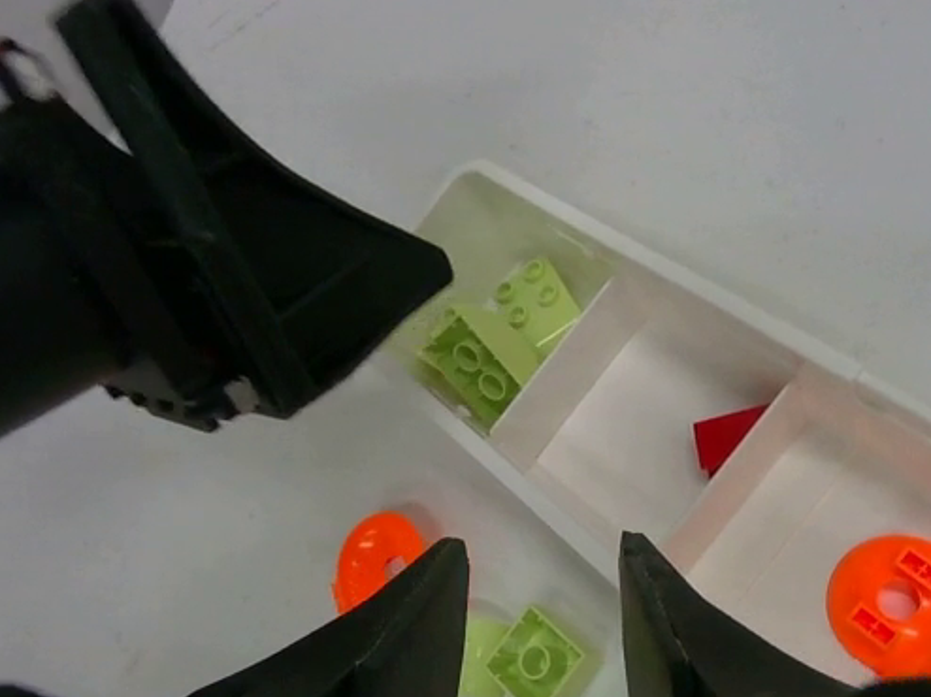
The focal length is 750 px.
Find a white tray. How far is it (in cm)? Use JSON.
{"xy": [849, 460], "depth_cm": 27.2}
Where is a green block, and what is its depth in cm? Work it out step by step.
Position in the image: (534, 298)
Edge pixels: (515, 327), (563, 284)
Size in the image = √((563 − 515)² + (327 − 284)²) = 64 px
True size ≈ 2.8 cm
Distance from the camera = focal length × true size ÷ size in the image = 750 × 2.8 ÷ 64 = 32.8 cm
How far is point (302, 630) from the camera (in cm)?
36.2
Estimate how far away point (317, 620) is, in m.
0.360
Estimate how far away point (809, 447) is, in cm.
28.0
